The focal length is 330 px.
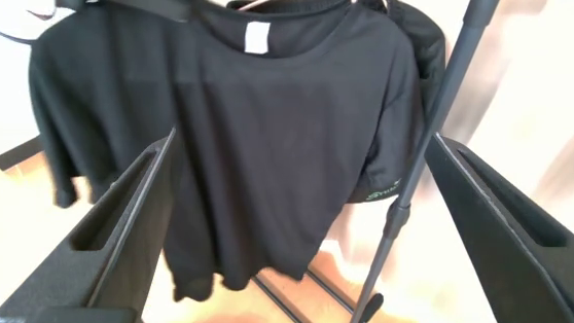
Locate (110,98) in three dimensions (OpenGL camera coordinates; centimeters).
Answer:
(-22.8, 8.2, -42.0)

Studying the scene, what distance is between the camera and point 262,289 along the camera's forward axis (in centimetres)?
126.3

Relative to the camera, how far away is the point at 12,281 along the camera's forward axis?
1226mm

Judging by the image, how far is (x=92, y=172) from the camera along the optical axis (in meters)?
0.45

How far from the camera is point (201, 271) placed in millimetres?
590

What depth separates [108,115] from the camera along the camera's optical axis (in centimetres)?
43.1

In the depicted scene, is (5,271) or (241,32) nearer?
(241,32)

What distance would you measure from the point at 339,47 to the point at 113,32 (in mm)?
294

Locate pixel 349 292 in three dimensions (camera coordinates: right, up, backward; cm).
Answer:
(23.1, -49.0, -124.2)

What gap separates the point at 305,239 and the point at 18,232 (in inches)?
54.34

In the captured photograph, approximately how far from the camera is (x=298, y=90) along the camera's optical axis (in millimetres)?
489

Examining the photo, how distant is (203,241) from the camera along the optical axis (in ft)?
1.85

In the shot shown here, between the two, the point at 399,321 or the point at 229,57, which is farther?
the point at 399,321

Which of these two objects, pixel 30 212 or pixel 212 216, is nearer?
pixel 212 216

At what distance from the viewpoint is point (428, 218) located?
2.745ft

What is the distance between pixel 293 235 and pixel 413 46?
403mm

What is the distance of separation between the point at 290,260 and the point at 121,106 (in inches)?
17.69

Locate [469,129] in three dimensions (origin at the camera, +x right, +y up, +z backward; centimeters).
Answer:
(31.7, 5.7, -58.0)

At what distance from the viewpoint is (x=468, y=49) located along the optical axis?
38.2 cm

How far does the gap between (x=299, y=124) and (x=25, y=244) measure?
56.12 inches

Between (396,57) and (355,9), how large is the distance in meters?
0.09
